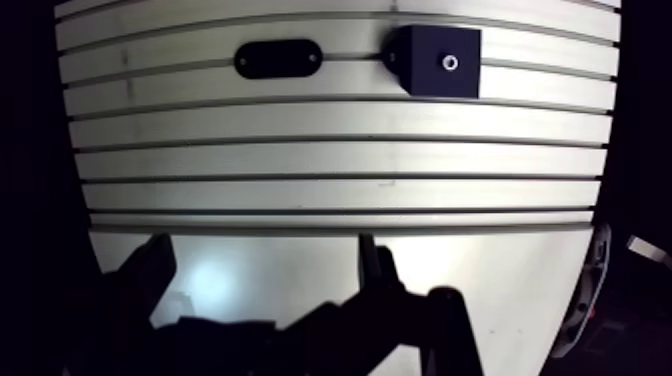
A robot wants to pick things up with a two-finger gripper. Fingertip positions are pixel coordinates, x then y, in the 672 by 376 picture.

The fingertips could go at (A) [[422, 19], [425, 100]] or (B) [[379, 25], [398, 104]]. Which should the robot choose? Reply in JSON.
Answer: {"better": "A", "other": "slips"}

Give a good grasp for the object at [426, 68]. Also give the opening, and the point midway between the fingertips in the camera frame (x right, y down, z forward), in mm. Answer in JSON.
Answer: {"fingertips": [[430, 100], [432, 19]], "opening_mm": 90, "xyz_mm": [106, -147, 380]}

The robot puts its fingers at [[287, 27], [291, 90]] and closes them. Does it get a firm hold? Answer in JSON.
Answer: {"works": true}

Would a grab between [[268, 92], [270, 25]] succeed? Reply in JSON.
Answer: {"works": true}

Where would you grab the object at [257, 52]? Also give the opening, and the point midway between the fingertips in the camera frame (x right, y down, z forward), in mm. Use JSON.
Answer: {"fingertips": [[276, 31], [278, 88]], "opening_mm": 69, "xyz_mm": [-64, -162, 426]}

